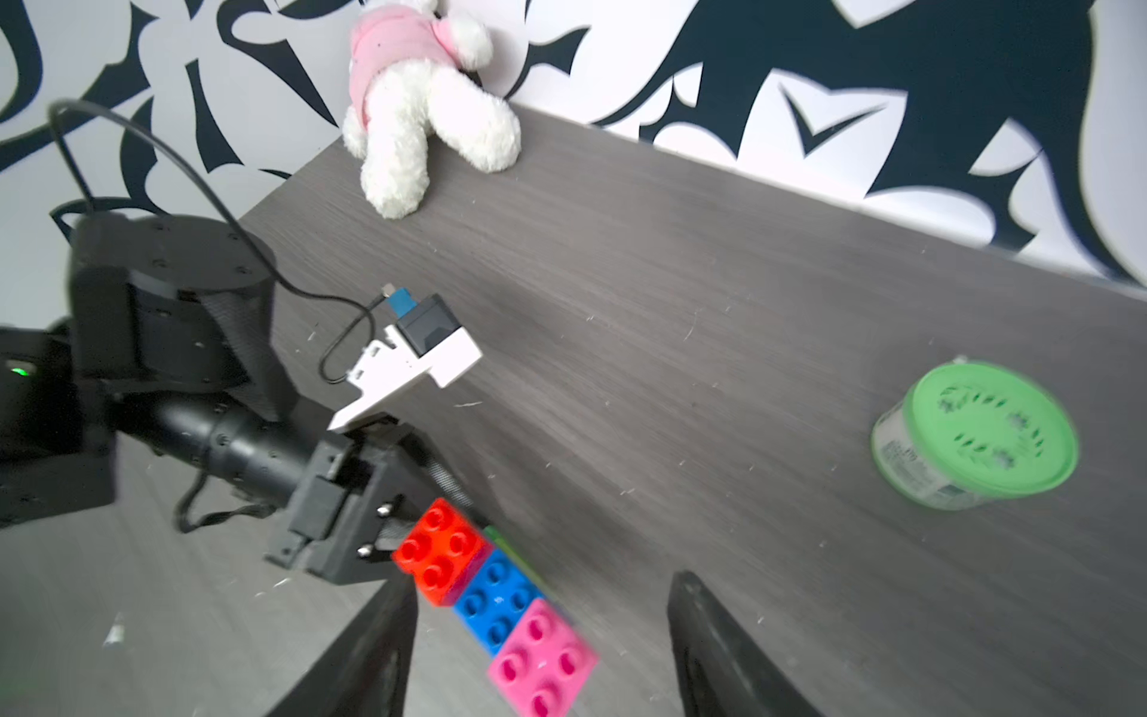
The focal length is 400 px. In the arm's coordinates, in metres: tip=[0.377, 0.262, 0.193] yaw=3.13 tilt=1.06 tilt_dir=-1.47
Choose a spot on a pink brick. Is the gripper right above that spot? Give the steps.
Pink brick: pixel (542, 658)
Where the gripper would land: (611, 624)
Offset right in the image ≈ -0.020 m
Offset up in the image ≈ -0.014 m
Image right, in the arm's axes = (cos(yaw), sin(yaw)) = (cos(3.13), sin(3.13)) = (-1.000, 0.012)
Image up, in the arm's axes = (-sin(yaw), cos(yaw)) = (-0.012, -1.000)
Move = offset right × image right + offset up × image up = -0.020 × (-1.000, 0.012) + (-0.014) × (-0.012, -1.000) = (0.020, 0.014) m
Goal = tip + move = (0.377, 0.262) + (0.020, 0.014) = (0.397, 0.276) m
Length of the move = √(0.020² + 0.014²) = 0.024 m
Lined up (within 0.02 m)? 0.024 ≥ 0.02, so no
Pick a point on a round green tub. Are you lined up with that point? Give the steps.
Round green tub: pixel (981, 428)
Where the gripper would land: (611, 624)
Offset right in the image ≈ 0.203 m
Offset up in the image ≈ 0.081 m
Image right, in the arm's axes = (cos(yaw), sin(yaw)) = (cos(3.13), sin(3.13)) = (-1.000, 0.012)
Image up, in the arm's axes = (-sin(yaw), cos(yaw)) = (-0.012, -1.000)
Move = offset right × image right + offset up × image up = 0.203 × (-1.000, 0.012) + 0.081 × (-0.012, -1.000) = (-0.204, -0.079) m
Goal = tip + move = (0.377, 0.262) + (-0.204, -0.079) = (0.173, 0.183) m
Length of the move = √((-0.204)² + (-0.079)²) = 0.219 m
Lined up (within 0.02 m)? 0.219 ≥ 0.02, so no
